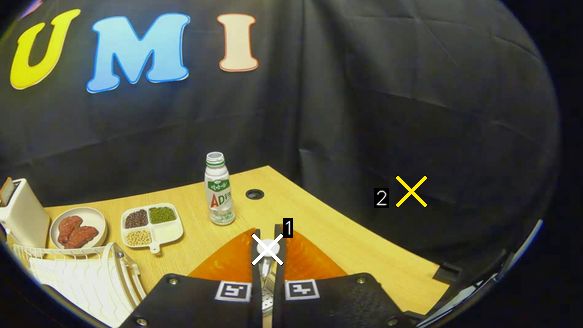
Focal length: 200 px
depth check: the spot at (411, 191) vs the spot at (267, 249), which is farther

The spot at (411, 191) is the farther one.

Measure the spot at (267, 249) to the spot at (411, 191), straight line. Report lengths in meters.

It comes to 0.774 m.

